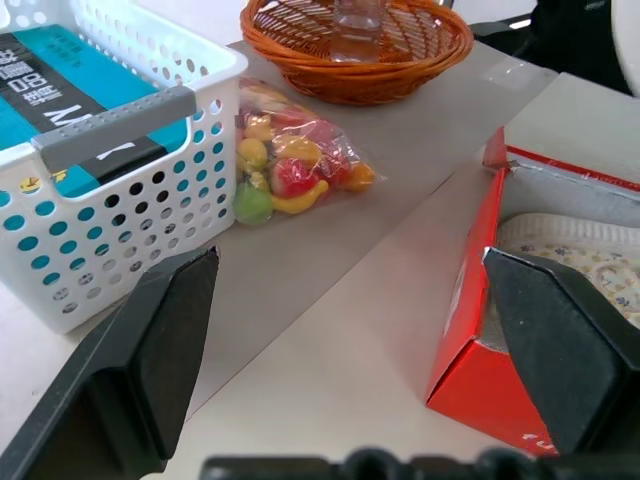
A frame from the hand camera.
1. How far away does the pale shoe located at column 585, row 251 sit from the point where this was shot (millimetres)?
Roughly 260 millimetres from the viewpoint.
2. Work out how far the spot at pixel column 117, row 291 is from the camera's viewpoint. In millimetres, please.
255 millimetres.
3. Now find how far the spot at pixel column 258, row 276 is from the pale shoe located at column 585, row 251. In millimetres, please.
Roughly 220 millimetres in a straight line.
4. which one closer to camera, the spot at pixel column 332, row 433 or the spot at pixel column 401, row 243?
Should be the spot at pixel column 332, row 433.
